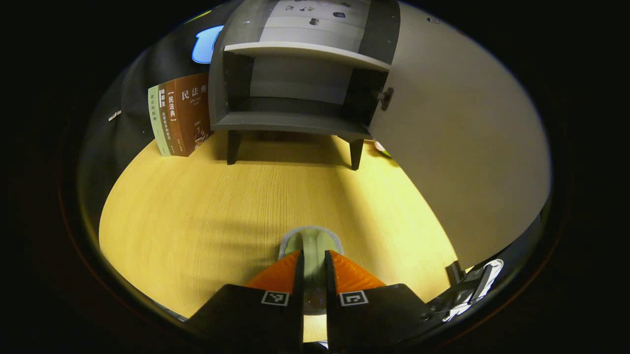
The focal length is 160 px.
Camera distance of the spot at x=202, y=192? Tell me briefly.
Somewhere near 0.272 m.

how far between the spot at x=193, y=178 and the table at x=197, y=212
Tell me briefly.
Estimated: 0.111 m.

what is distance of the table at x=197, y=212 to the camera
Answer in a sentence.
I'd say 0.236 m.

